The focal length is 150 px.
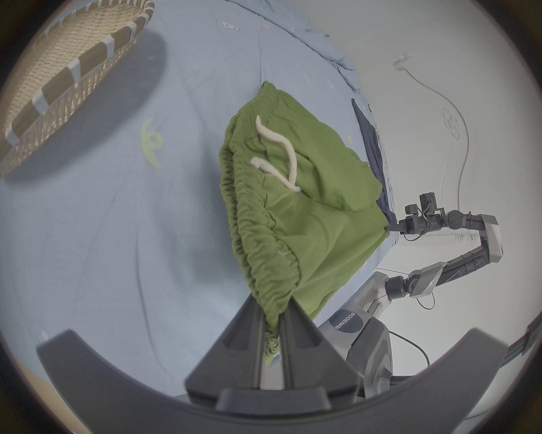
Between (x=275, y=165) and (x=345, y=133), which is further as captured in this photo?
(x=345, y=133)

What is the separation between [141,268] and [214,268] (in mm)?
67

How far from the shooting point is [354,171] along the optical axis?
229mm

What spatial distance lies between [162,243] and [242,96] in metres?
0.207

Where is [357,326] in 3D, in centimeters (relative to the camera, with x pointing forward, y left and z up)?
(23.1, -17.6, -22.9)

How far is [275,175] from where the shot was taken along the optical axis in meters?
0.146

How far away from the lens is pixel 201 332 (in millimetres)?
114

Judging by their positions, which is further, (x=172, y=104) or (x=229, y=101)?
(x=229, y=101)

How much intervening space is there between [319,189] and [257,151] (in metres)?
0.099

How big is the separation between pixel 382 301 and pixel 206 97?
2.241 ft

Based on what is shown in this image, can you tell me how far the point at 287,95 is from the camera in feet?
0.669

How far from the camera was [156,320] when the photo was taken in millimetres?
91

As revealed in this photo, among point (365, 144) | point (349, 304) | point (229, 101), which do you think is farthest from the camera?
point (365, 144)

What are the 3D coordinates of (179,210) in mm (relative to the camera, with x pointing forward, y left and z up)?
(119, 84, 5)

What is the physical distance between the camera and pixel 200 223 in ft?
0.426

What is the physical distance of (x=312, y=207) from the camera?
18.2 centimetres

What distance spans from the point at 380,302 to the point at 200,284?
0.560m

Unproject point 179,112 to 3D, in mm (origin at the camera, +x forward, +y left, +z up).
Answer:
(118, 98, 110)

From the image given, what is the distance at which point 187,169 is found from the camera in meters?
0.125

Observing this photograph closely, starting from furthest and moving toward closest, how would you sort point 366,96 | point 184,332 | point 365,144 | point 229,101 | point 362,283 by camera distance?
point 366,96, point 365,144, point 362,283, point 229,101, point 184,332

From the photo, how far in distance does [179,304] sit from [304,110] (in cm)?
31.9

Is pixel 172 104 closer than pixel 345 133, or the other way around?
pixel 172 104

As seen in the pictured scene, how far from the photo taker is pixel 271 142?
0.474ft
